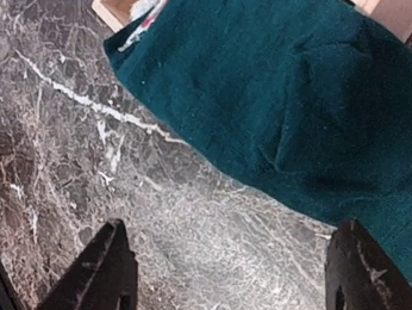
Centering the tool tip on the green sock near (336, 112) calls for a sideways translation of 36 mm to the right.
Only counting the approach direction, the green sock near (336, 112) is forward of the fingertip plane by 65 mm.
